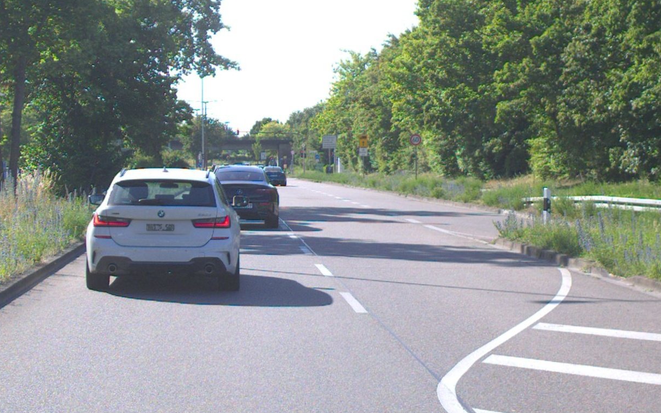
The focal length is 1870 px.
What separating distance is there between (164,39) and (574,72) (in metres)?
18.4

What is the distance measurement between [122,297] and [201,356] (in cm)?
593

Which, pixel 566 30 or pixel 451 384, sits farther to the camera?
pixel 566 30

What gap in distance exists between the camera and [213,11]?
69.3 m

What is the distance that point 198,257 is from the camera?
20596 mm

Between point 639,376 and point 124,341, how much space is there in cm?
449

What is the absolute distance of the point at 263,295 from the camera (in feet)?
70.0

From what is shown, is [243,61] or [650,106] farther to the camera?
[243,61]

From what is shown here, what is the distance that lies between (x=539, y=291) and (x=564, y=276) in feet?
10.7

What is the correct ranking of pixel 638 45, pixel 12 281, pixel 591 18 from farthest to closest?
pixel 591 18, pixel 638 45, pixel 12 281

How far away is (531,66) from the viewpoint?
72591mm

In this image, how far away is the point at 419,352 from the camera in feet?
50.1

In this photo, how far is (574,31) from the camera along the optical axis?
70000 mm

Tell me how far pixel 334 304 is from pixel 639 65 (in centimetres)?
4438

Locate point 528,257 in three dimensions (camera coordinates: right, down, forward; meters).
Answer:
(3.19, 0.82, 30.08)

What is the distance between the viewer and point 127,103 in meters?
57.5

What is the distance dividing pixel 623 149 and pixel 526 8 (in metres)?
10.7

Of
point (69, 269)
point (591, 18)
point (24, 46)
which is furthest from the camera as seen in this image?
point (591, 18)

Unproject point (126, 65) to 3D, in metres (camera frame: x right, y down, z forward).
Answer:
(-6.14, -4.21, 55.91)

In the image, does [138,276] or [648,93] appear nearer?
[138,276]

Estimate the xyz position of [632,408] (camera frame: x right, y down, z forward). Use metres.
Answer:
(1.91, 1.28, 11.92)

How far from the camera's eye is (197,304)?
65.2 feet

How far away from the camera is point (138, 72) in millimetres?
58769
